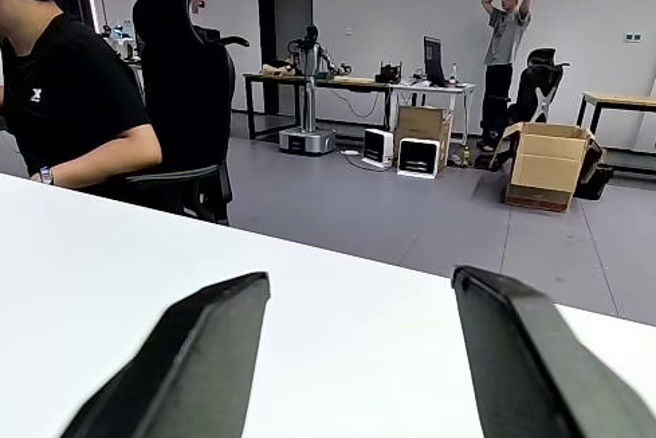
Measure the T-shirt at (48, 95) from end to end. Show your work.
Real span: about 29.8 cm
Opposite edges: (5, 115), (122, 62)
Span in the image = sqrt((122 - 5)^2 + (115 - 62)^2) = 128 px
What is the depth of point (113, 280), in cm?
38.3
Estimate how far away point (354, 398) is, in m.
0.267
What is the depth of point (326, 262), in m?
0.421
